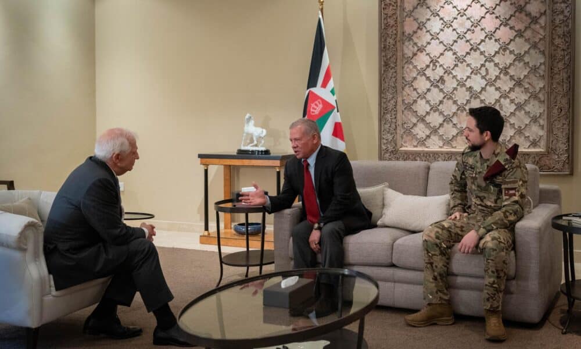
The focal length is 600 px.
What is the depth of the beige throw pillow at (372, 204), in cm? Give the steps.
Edges: (375, 185), (375, 225)
Actual span: about 25.6 cm
Span in the image = 225 - 185 = 40 px
Distance = focal length * actual span / span in the image = 600 * 25.6 / 40 = 384.0 cm
